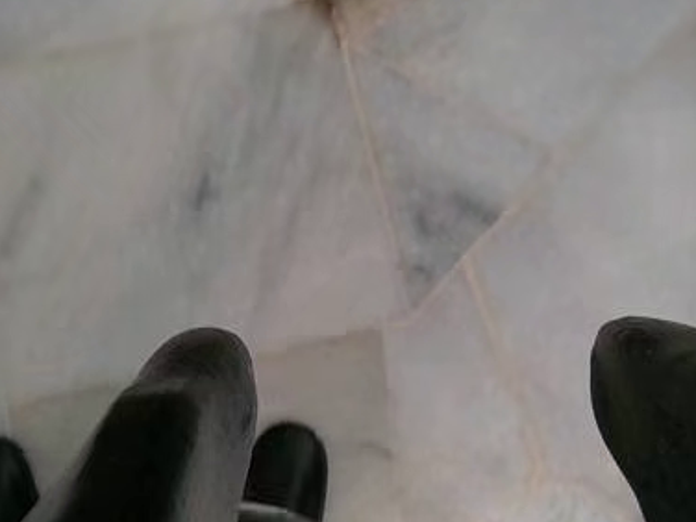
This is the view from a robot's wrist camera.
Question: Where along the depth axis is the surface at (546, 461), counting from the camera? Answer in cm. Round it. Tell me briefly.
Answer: The distance from the camera to the surface at (546, 461) is 65 centimeters.

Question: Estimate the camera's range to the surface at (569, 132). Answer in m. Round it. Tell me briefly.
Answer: Seen from the camera, the surface at (569, 132) lies at a depth of 0.71 meters.

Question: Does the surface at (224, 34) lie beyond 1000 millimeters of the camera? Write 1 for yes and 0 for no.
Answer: 0

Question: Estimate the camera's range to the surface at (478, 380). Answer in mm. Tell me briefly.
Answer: The distance from the camera to the surface at (478, 380) is 664 millimeters.

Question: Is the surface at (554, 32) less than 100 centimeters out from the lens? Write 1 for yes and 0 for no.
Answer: 1

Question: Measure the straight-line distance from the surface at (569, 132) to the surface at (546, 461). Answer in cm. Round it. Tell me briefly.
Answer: The Euclidean distance from the surface at (569, 132) to the surface at (546, 461) measures 31 centimeters.

